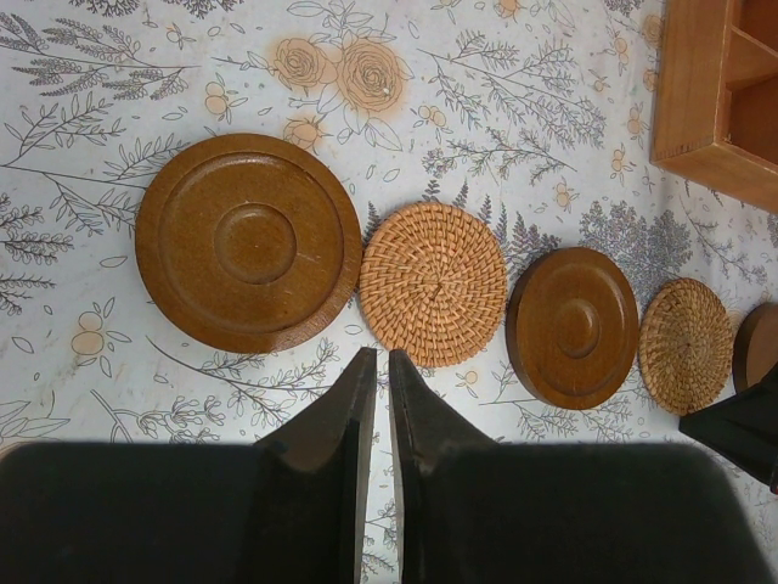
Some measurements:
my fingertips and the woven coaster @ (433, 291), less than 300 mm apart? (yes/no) yes
